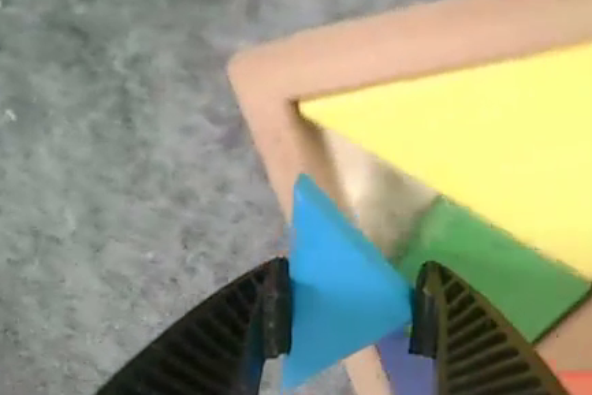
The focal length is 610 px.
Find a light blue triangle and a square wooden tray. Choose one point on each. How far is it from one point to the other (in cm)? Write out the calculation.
Light blue triangle: at (341, 297), depth ≈ 12.8 cm
Square wooden tray: at (312, 62), depth ≈ 11.9 cm
Offset across the image ≈ 4.7 cm
Depth offset = 12.8 - 11.9 = 0.9 cm
Total distance = √(offset across the image² + depth offset²) = √(4.7² + 0.9²) = 4.8 cm
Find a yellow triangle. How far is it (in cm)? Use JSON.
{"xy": [557, 144], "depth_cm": 11.6}
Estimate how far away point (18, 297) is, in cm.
18.6
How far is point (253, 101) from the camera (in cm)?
12.5
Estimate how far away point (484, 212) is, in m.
0.127
